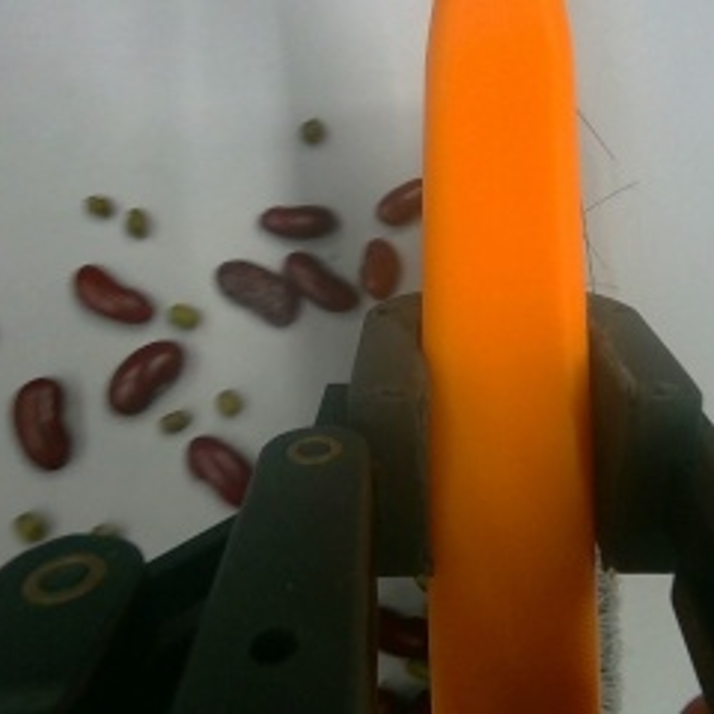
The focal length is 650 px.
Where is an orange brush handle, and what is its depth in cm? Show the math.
Location: (504, 275)
Opposite edges: (427, 358), (584, 355)
Size in pixels = √((584 − 427)² + (358 − 355)²) = 157 px
Actual size ≈ 2.0 cm
Distance = focal length × actual size / size in pixels = 650 × 2.0 / 157 = 8.3 cm
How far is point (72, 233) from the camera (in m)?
0.124
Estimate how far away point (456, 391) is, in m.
0.080
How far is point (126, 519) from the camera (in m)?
0.118
